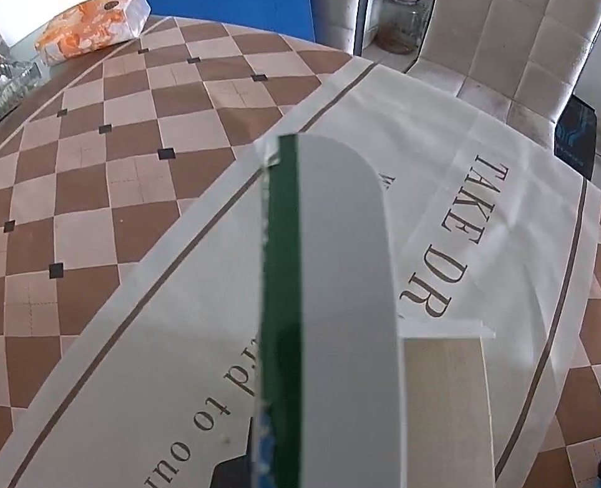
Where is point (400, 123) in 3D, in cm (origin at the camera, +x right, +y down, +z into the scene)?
(8.0, -10.0, 29.4)

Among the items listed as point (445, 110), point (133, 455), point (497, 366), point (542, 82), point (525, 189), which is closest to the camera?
point (133, 455)

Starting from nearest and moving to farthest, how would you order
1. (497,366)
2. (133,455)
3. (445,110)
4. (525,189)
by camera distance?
1. (133,455)
2. (497,366)
3. (525,189)
4. (445,110)

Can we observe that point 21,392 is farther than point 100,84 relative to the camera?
No

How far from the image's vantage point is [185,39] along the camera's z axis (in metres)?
0.382

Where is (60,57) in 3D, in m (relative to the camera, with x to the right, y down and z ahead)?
(-0.290, -0.258, 0.376)

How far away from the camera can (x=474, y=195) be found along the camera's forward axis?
0.843ft

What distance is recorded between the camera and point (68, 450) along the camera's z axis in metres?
0.162

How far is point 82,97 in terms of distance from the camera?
33.3 centimetres

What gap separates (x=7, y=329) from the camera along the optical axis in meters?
0.200

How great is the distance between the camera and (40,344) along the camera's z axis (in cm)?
19.5

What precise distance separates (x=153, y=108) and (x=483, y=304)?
0.300 meters

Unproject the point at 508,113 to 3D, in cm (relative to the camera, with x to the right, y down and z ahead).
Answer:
(50.6, -34.5, 80.5)

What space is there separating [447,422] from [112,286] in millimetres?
202

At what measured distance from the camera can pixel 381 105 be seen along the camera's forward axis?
306 millimetres

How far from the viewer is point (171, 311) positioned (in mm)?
207

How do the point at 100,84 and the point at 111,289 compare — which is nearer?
the point at 111,289

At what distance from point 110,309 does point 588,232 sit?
1.166 feet

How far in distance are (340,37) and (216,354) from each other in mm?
780

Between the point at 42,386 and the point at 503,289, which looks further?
the point at 503,289

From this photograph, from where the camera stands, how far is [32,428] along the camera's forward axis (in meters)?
0.167

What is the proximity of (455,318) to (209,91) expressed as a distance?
269 mm

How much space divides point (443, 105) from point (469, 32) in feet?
2.240
